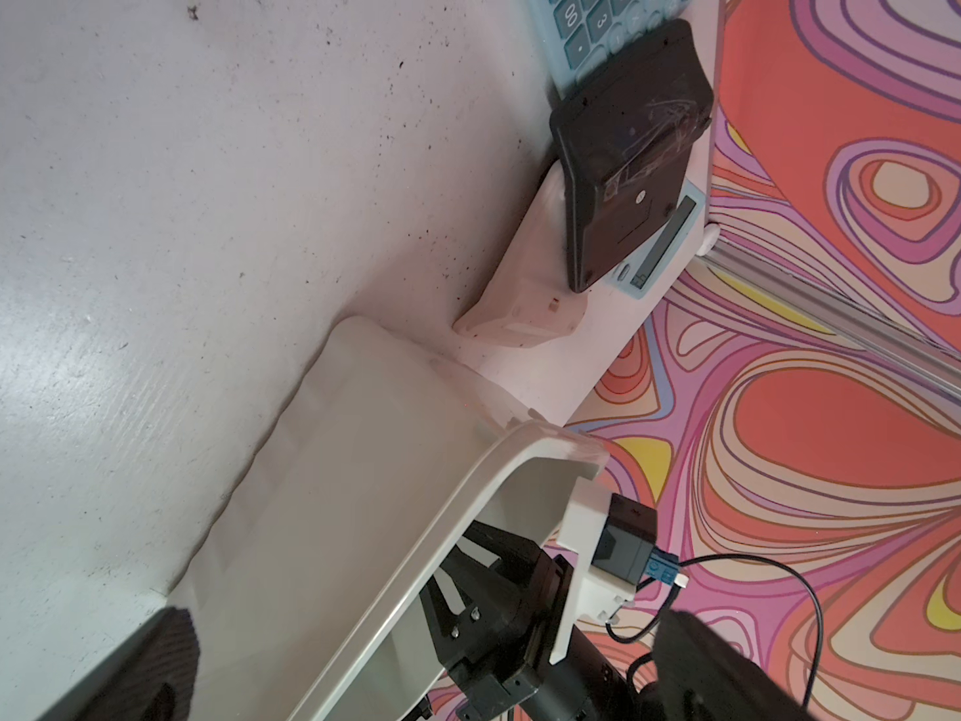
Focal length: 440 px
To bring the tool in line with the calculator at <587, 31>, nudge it right.
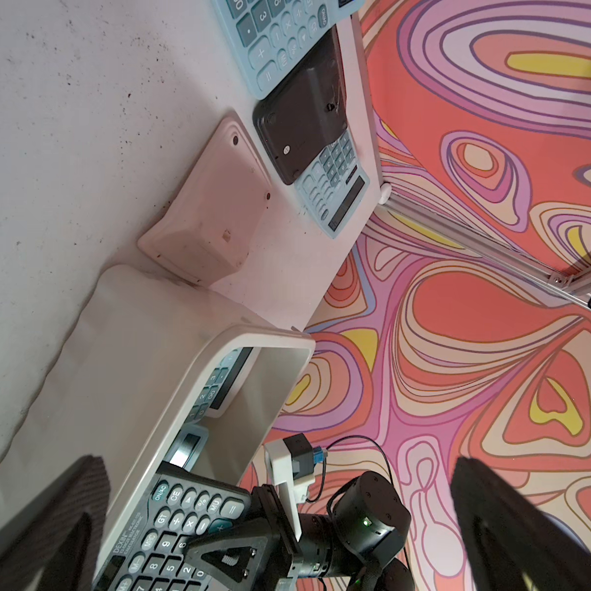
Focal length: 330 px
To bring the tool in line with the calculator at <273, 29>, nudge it left.
